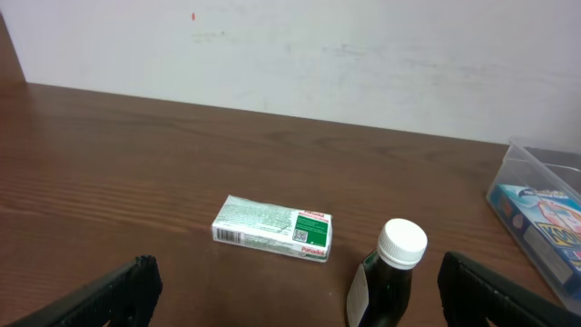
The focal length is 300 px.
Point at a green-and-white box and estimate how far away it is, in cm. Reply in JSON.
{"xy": [269, 227], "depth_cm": 30.4}
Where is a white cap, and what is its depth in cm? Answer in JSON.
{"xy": [402, 243], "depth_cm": 19.3}
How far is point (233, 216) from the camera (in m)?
0.31
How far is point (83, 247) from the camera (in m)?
0.29
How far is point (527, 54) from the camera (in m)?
0.53
